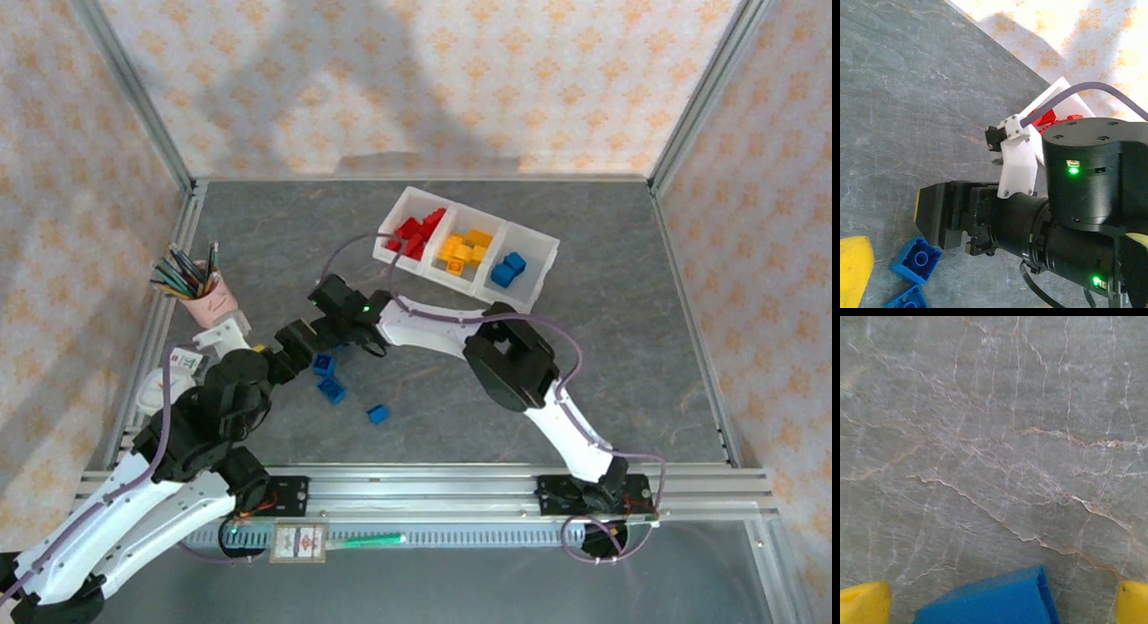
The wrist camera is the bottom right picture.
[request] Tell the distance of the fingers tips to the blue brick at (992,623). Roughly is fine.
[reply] about 1 cm
